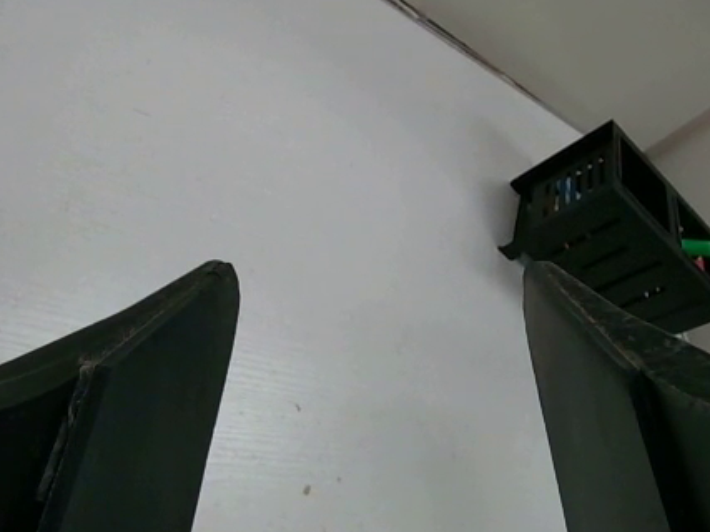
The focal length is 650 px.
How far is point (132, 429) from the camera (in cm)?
9.2
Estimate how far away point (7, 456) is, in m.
0.064
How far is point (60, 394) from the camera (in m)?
0.075
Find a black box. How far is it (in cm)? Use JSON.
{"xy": [624, 231], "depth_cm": 56.8}
